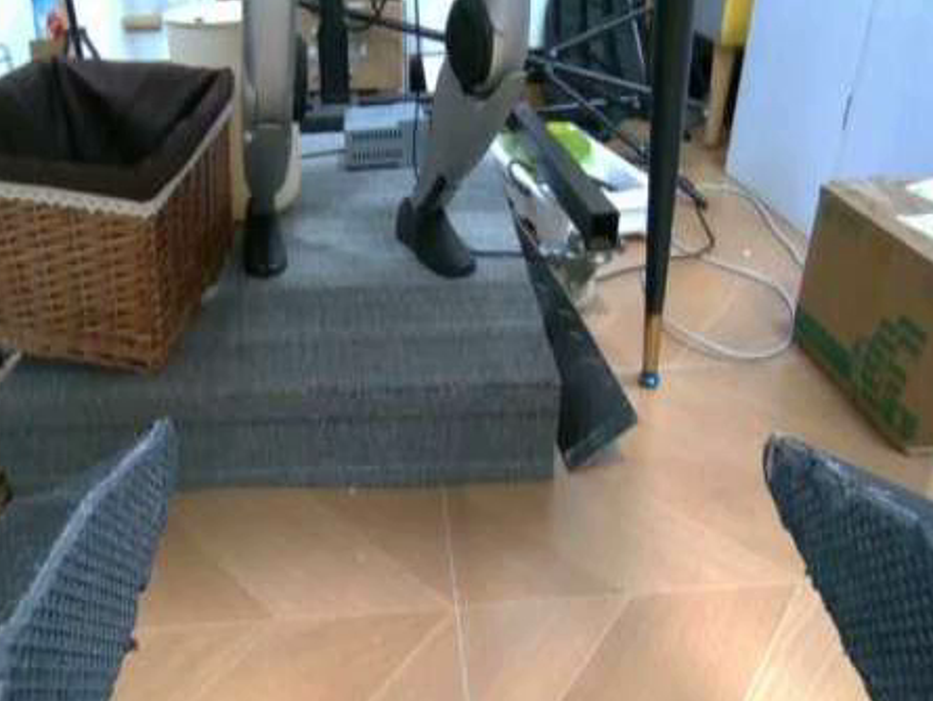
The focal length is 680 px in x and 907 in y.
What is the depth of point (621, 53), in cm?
195.5
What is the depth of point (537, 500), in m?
0.887
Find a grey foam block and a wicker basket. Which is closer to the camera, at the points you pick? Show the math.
Grey foam block: pixel (300, 362), depth ≈ 92.9 cm
Wicker basket: pixel (78, 202), depth ≈ 81.8 cm
Compare the depths: 81.8 < 92.9
Closer: wicker basket
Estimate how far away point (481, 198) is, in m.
1.343
